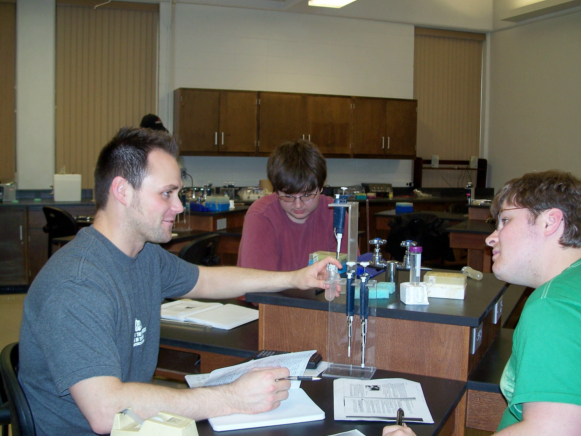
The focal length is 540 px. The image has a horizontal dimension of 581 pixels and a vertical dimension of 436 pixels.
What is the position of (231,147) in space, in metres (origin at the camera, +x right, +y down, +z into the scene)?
(-0.70, -0.83, 6.44)

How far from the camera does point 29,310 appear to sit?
1322 mm

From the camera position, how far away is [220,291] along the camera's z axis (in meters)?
1.95

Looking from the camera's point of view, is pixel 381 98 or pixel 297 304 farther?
pixel 381 98

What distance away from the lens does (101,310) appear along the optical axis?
1.26 meters

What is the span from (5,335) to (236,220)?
89.5 inches

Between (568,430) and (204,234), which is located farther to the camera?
(204,234)

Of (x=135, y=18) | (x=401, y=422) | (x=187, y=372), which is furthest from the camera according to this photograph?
(x=135, y=18)

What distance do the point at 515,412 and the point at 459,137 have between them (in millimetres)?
7363

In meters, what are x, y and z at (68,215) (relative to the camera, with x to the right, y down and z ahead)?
(-1.94, -0.03, 4.77)

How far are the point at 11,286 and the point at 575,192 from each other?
18.2ft

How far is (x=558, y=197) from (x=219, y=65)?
5.96m

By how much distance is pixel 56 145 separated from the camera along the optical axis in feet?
20.4

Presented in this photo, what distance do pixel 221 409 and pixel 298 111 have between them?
566cm

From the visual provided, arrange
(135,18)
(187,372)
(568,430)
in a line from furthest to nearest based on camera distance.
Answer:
(135,18), (187,372), (568,430)

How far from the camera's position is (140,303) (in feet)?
5.00

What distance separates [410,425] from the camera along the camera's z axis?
1275mm

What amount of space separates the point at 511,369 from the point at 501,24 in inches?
302

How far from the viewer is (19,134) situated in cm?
607

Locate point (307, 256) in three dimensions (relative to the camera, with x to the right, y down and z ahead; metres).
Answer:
(0.08, 0.17, 2.46)

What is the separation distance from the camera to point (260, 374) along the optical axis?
4.35 ft

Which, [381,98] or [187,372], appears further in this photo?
[381,98]

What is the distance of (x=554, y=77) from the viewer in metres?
7.09
